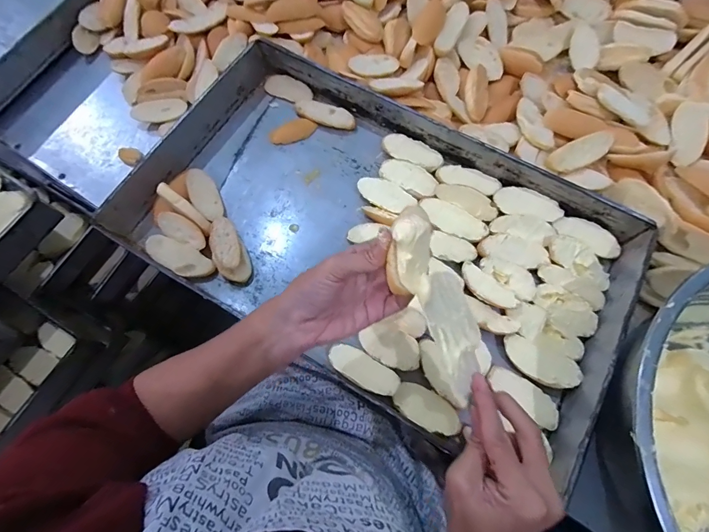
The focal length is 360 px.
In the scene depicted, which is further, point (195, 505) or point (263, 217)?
point (263, 217)

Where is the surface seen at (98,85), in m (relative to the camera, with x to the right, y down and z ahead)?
(-0.434, -0.305, 0.605)

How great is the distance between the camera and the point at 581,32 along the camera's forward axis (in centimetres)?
56.5

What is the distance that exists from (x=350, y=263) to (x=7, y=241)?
17.49 inches

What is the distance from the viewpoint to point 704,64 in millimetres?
537

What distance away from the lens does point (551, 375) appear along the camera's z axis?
0.422 m

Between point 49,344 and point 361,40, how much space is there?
0.644 meters

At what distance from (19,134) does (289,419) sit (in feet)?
2.057

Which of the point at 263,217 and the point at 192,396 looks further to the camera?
the point at 263,217

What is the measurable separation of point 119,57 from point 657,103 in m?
0.848

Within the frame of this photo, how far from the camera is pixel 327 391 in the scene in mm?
468

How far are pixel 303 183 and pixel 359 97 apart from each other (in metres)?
0.150

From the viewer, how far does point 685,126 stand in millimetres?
521

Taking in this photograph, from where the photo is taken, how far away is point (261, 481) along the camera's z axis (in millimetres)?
256

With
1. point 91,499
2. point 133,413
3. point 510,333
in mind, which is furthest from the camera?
point 510,333

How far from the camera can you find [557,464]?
0.379 metres

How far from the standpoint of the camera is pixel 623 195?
49.5cm

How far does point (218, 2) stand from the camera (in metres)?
0.602

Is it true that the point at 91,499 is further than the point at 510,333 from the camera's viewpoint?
No

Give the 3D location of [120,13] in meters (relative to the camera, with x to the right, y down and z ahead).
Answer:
(-0.396, -0.428, 0.605)

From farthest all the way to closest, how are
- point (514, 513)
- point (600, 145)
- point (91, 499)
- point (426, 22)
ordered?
point (426, 22) > point (600, 145) > point (514, 513) > point (91, 499)

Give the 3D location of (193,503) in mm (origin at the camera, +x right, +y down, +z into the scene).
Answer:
(-94, 138, 208)

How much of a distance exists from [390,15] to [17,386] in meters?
0.775
